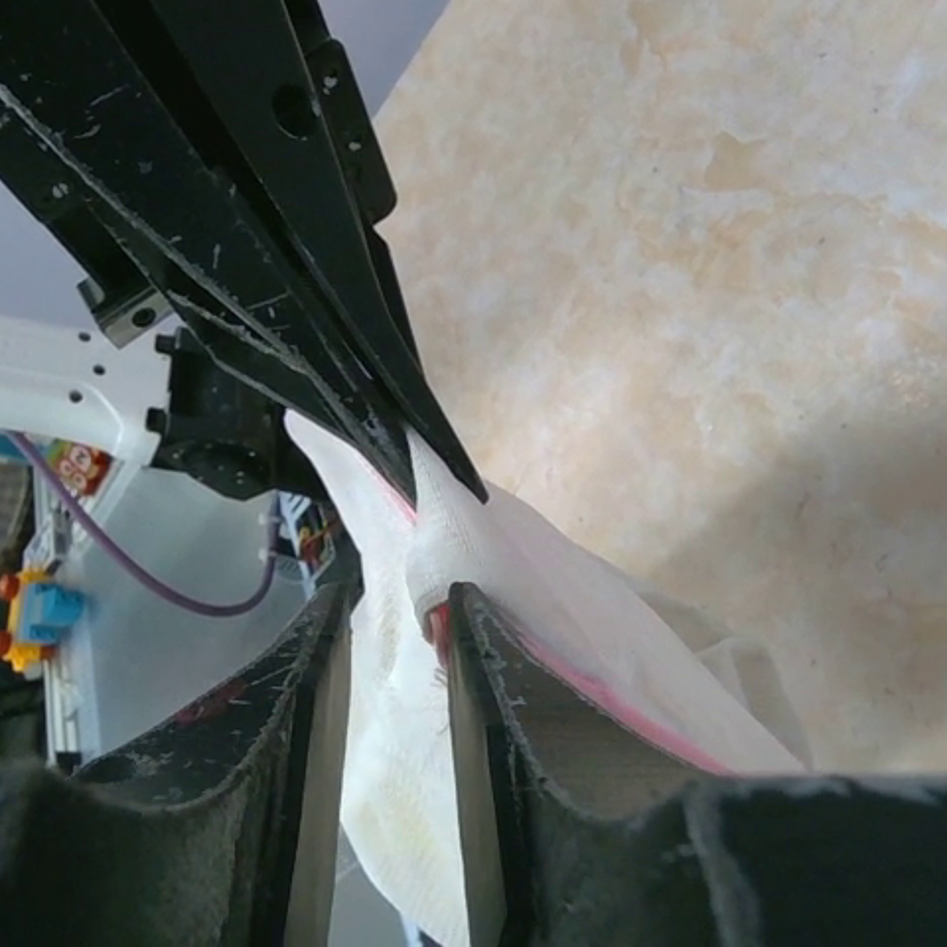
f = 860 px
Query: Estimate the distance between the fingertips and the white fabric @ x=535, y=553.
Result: The white fabric @ x=535, y=553 is 4.2cm away.
